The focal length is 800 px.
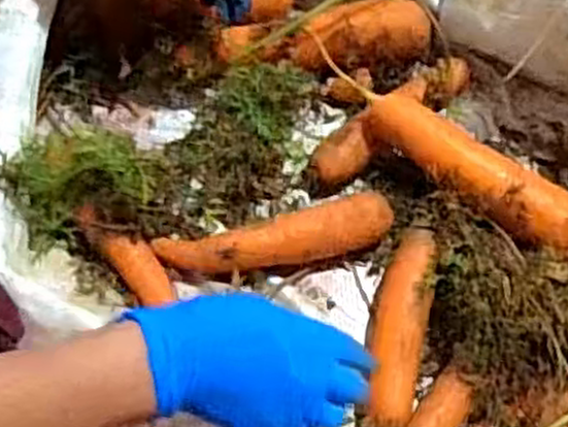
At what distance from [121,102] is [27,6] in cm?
9.2

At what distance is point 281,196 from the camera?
0.596 m

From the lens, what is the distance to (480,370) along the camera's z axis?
0.500 m

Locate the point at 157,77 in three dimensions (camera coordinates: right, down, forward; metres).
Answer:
(-0.096, -0.103, 0.621)

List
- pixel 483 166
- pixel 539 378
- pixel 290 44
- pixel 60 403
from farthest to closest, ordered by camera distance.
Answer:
1. pixel 290 44
2. pixel 483 166
3. pixel 539 378
4. pixel 60 403

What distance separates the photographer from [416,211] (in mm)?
565

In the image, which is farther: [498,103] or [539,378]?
[498,103]

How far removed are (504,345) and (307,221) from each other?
6.11 inches

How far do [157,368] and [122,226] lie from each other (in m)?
0.165

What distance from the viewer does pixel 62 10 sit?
0.614m

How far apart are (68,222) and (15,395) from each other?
0.653 ft

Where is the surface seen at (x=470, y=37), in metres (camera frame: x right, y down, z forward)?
(0.143, -0.135, 0.613)

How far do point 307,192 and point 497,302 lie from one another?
0.173 metres

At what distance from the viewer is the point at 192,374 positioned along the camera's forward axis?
41.4 cm

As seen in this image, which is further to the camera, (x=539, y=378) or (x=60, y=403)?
(x=539, y=378)

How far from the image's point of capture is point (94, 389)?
396 millimetres

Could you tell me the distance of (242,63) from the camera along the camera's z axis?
0.607 m

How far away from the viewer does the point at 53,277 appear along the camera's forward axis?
0.569 m

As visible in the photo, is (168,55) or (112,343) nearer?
(112,343)

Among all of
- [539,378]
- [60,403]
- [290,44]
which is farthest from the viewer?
[290,44]

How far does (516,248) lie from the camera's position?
53.6 centimetres

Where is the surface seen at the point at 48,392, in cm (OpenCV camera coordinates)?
(-11.3, 8.6, 38.7)

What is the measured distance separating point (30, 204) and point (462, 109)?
0.336m
